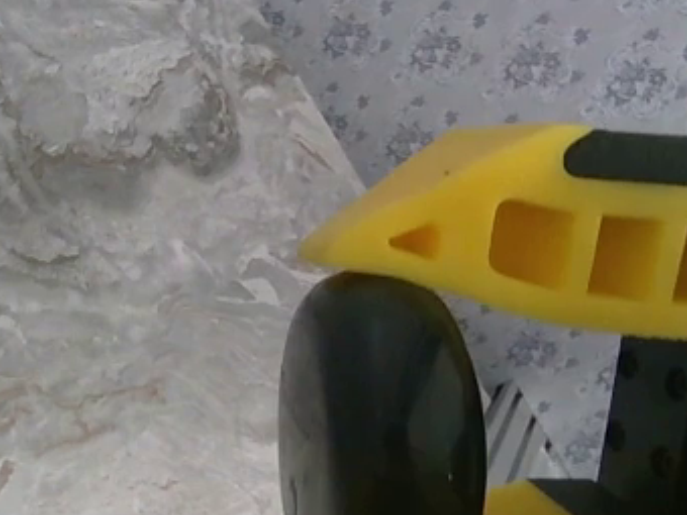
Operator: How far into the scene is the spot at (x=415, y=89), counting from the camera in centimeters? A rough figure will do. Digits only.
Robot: 75
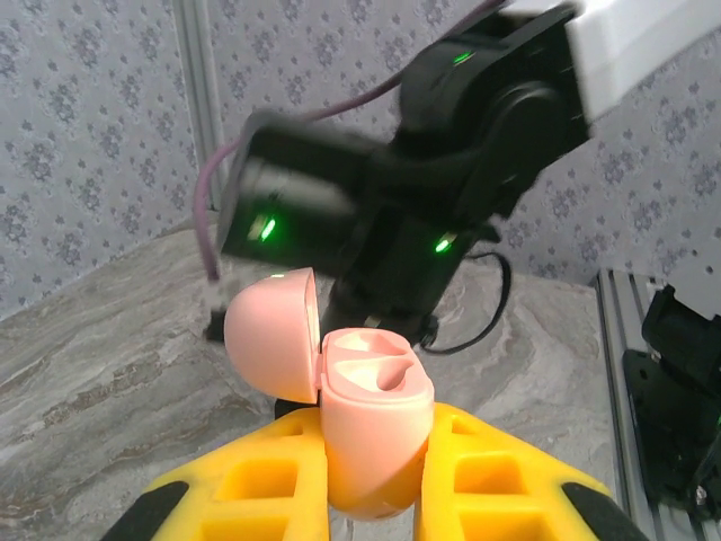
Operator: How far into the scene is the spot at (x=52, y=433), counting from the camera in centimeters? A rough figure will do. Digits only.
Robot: 41
